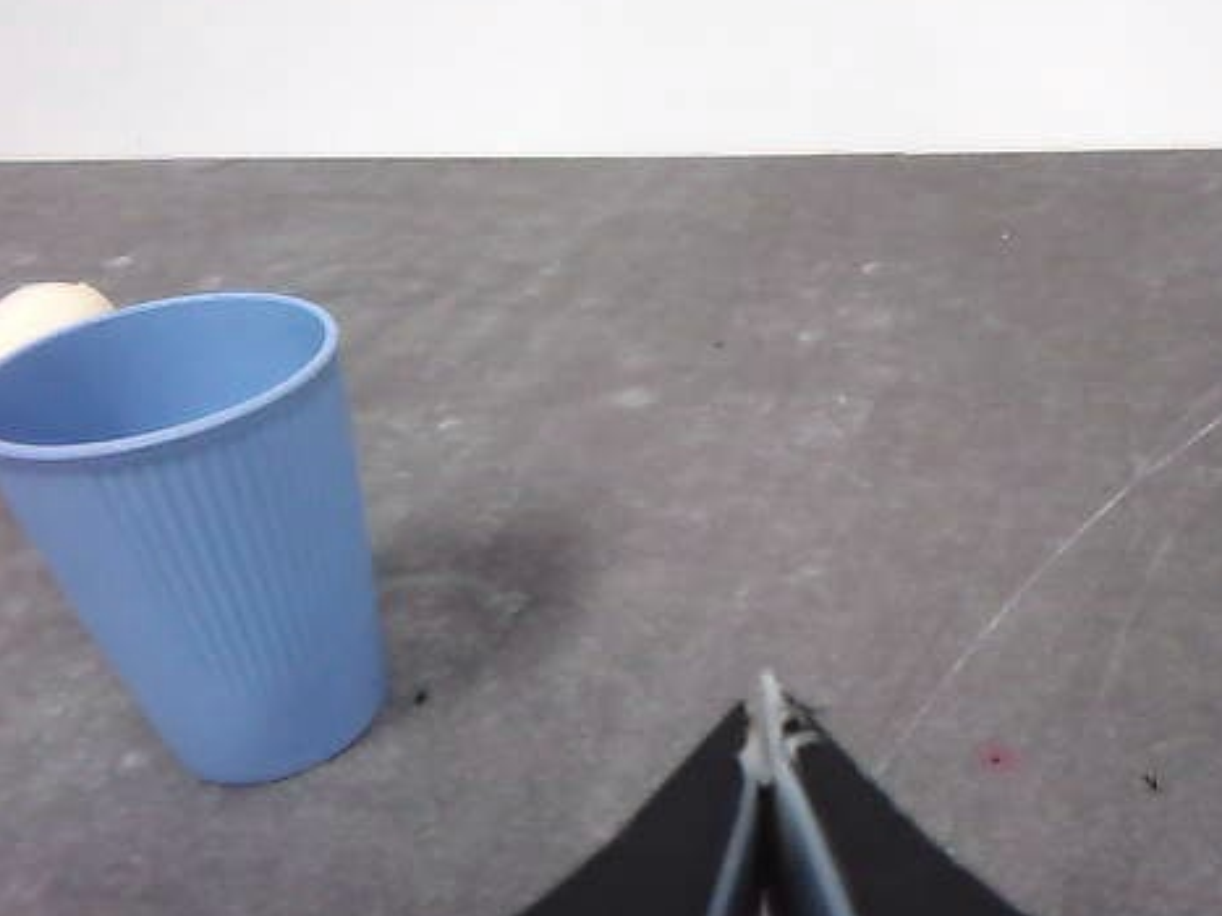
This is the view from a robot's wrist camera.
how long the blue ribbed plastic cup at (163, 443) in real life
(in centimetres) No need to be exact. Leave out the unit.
12
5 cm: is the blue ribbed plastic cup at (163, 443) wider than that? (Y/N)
Y
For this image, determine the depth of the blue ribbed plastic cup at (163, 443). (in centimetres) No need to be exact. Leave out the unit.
24
